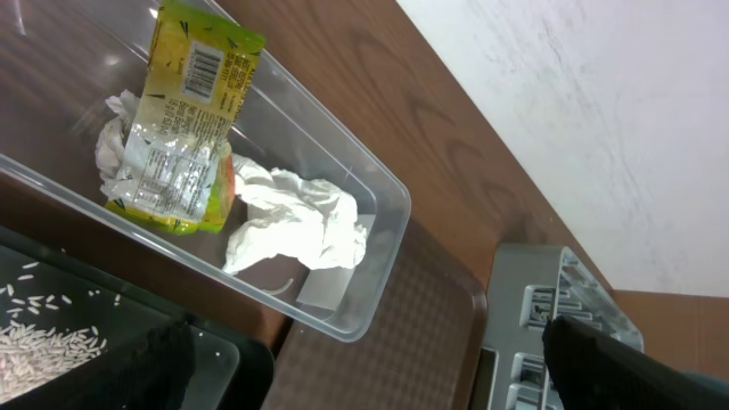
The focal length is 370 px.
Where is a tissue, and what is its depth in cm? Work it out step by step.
Location: (302, 227)
Endpoints: (249, 215), (359, 225)
Apparent size = sqrt((359 - 249)**2 + (225 - 215)**2) = 110 px
Actual size ~ 8.9 cm
Distance from the camera = focal length * actual size / apparent size = 370 * 8.9 / 110 = 29.9 cm
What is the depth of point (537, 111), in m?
0.556
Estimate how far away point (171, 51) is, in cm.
20.5
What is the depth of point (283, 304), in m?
0.227
